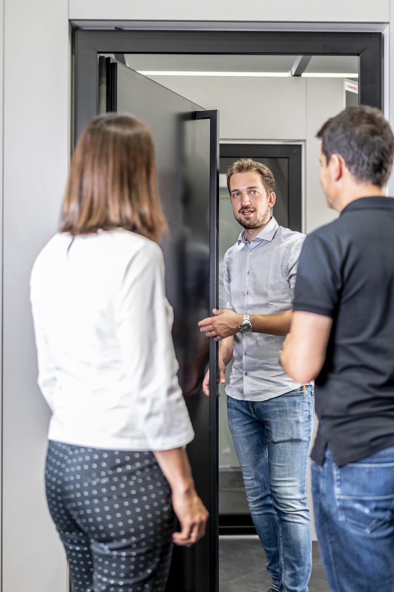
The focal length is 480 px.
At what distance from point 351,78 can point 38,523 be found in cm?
272

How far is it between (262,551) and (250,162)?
2.04 meters

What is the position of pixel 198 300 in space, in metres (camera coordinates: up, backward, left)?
(-0.02, -1.79, -0.01)

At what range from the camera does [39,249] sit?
1.57 metres

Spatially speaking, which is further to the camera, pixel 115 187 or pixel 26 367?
pixel 26 367

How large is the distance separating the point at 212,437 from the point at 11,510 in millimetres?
705

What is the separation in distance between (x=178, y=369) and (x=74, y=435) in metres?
0.87

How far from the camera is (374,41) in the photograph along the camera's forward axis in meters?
1.65

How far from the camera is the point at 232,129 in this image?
2.77 m

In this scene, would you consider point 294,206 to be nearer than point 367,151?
No

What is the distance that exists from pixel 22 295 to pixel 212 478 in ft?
3.01

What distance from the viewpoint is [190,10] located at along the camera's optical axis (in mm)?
1576

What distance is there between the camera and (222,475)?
2.99 metres

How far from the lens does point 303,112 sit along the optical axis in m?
2.73

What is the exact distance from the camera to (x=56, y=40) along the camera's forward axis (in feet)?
5.12

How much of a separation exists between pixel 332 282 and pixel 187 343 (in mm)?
892

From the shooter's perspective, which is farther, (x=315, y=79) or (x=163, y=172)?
(x=315, y=79)

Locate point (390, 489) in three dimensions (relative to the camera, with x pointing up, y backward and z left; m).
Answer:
(-0.39, -0.98, -0.39)

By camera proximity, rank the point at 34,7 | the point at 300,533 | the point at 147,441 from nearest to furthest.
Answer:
the point at 147,441
the point at 34,7
the point at 300,533

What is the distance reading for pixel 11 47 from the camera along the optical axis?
1549mm

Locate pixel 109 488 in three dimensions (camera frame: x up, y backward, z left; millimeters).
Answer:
(-357, -893, 163)

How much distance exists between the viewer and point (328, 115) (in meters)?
2.73

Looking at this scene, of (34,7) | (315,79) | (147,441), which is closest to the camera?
(147,441)
